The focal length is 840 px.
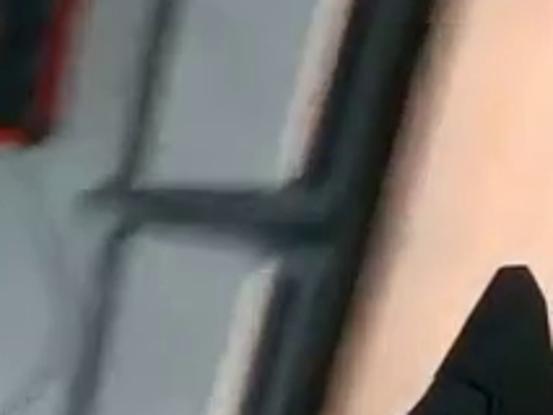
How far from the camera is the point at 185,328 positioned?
1.667 m

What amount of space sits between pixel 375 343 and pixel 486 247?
0.048 metres

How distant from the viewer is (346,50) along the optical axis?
9.15 inches

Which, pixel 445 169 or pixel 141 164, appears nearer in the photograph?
pixel 445 169

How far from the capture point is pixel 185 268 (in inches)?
65.60

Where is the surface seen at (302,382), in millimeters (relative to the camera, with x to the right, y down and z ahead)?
(8, 50, 250)

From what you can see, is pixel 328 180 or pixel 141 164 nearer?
pixel 328 180

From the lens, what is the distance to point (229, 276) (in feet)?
5.158

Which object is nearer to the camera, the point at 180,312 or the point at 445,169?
the point at 445,169

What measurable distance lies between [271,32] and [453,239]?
129.5 centimetres

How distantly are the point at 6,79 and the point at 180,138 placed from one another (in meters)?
0.467

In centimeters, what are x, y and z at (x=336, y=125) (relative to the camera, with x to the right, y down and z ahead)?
(1.7, -2.3, 23.4)

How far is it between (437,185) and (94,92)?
5.672ft

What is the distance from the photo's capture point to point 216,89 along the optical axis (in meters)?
1.586

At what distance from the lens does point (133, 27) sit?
5.827 feet

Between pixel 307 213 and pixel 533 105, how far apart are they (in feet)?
0.223

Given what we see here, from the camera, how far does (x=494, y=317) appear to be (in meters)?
0.085

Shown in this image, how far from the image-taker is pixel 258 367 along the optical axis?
0.257 meters

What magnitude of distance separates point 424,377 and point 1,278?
2.057 m

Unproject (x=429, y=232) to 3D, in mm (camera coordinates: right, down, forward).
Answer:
(42, 7, 228)

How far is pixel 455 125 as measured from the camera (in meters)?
0.221
